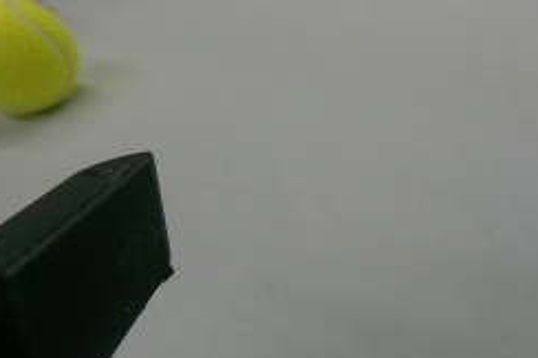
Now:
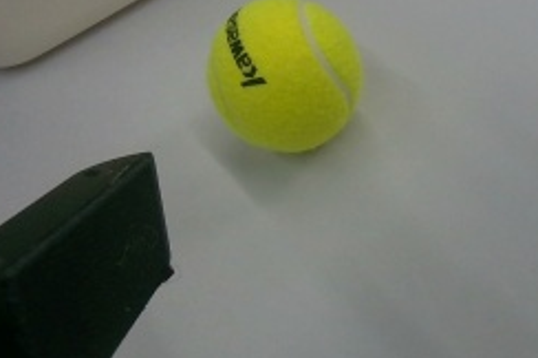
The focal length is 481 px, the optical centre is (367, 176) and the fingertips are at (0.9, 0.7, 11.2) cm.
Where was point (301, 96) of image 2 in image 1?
[12, 43]
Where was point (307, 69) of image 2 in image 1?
[12, 23]
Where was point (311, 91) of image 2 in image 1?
[20, 39]
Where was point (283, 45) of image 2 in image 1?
out of view
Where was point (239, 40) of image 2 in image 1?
out of view
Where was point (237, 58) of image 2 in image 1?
out of view
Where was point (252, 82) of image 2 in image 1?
out of view
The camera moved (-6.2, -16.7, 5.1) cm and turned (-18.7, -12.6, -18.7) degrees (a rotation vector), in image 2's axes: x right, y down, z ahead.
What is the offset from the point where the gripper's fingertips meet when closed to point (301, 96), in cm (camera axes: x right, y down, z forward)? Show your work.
Same point in image 1: (12, 43)
Lens distortion: small
With the camera's turn undone = (12, 43) rotated by (18.7, 12.6, 18.7) degrees = (192, -222)
Disparity in y = -222 - 96 = -318 px
Pixels from centre = -222 - 176 = -398 px
Depth = (focal length * move down - pixels from centre * move ahead) / disparity = (481 * (-16.7) - (-398) * 5.1) / (-318) = (-8032.7 - (-2029.8)) / (-318) = -6002.9 / (-318) = 18.9 cm
Right of the camera = (x - centre x) * depth / focal length = (301 - 367) * 18.9 / 481 = -2.6 cm
Down from the camera = (y - centre y) * depth / focal length = (96 - 176) * 18.9 / 481 = -3.1 cm
Offset = (right, down, depth) - fingertips = (-2.6, -3.1, 18.9) - (0.9, 0.7, 11.2) = (-3.5, -3.8, 7.7) cm
Is that point where the fingertips would close? no
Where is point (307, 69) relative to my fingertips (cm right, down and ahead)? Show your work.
Same point in image 1: (12, 23)
Lens distortion: small
With the camera's turn undone = (12, 23) rotated by (18.7, 12.6, 18.7) degrees = (196, -247)
Disparity in y = -247 - 69 = -316 px
Pixels from centre = -247 - 176 = -423 px
Depth = (focal length * move down - pixels from centre * move ahead) / disparity = (481 * (-16.7) - (-423) * 5.1) / (-316) = (-8032.7 - (-2157.3)) / (-316) = -5875.4 / (-316) = 18.6 cm
Right of the camera = (x - centre x) * depth / focal length = (307 - 367) * 18.6 / 481 = -2.3 cm
Down from the camera = (y - centre y) * depth / focal length = (69 - 176) * 18.6 / 481 = -4.1 cm
Offset = (right, down, depth) - fingertips = (-2.3, -4.1, 18.6) - (0.9, 0.7, 11.2) = (-3.2, -4.8, 7.4) cm
Is that point where the fingertips would close? no
